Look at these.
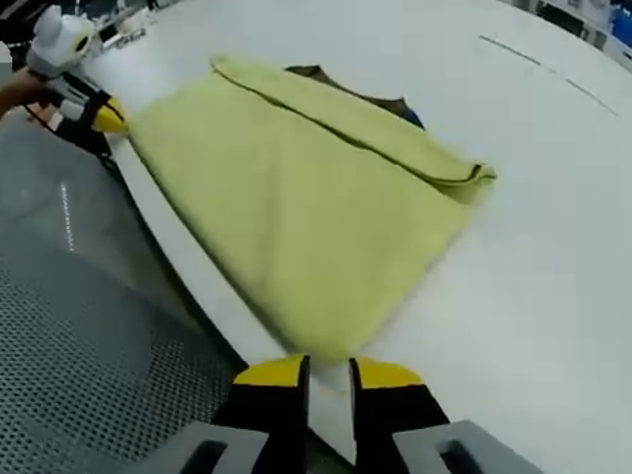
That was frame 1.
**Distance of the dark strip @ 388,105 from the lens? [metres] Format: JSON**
{"result_m": 0.244}

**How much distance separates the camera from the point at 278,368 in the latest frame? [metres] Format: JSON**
{"result_m": 0.096}

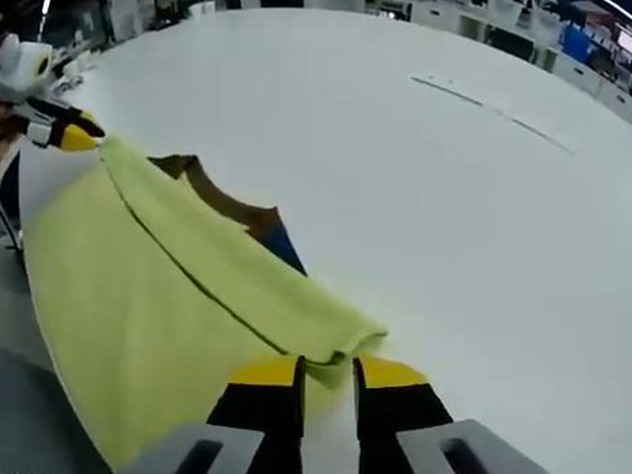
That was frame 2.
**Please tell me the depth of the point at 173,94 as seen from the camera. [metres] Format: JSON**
{"result_m": 0.394}

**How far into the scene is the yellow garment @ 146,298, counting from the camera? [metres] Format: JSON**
{"result_m": 0.165}

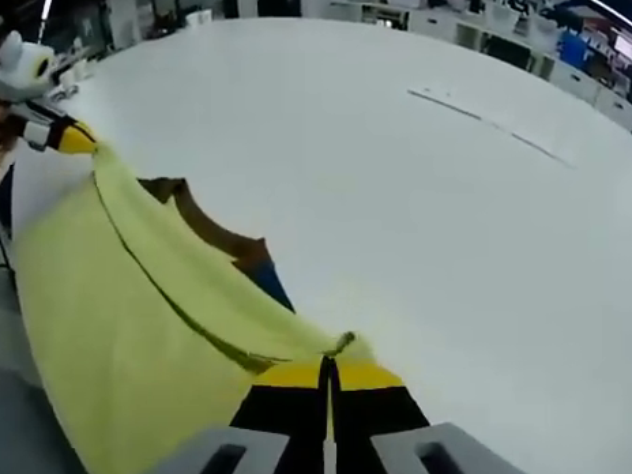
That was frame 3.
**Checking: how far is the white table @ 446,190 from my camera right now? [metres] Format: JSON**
{"result_m": 0.246}

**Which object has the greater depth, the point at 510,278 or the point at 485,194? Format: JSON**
{"result": "point at 485,194"}

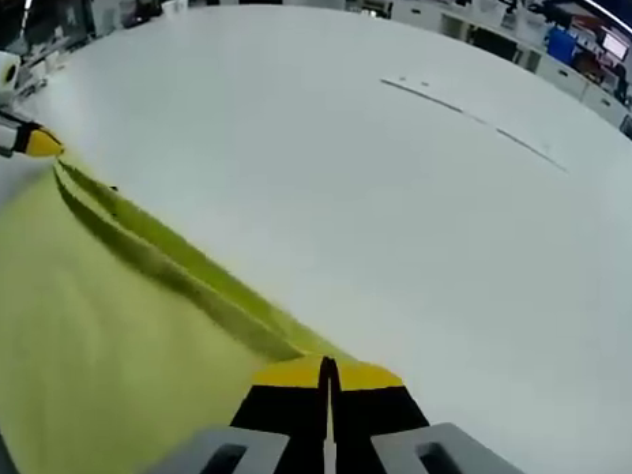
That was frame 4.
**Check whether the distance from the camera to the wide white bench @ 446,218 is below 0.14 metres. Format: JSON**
{"result": false}

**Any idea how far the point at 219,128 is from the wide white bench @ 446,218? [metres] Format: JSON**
{"result_m": 0.225}

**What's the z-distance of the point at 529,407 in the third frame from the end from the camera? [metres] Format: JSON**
{"result_m": 0.115}

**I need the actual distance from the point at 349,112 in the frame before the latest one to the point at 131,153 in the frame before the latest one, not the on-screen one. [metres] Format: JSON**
{"result_m": 0.292}

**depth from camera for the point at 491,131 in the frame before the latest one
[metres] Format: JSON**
{"result_m": 0.327}

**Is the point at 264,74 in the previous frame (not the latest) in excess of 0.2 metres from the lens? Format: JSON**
{"result": true}

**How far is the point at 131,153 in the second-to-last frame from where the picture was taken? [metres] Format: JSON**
{"result_m": 0.311}

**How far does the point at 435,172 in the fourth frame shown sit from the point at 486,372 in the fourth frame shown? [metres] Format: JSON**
{"result_m": 0.169}

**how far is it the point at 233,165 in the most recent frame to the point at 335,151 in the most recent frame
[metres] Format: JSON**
{"result_m": 0.088}

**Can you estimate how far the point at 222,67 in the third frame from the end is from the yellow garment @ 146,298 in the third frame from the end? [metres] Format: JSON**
{"result_m": 0.468}

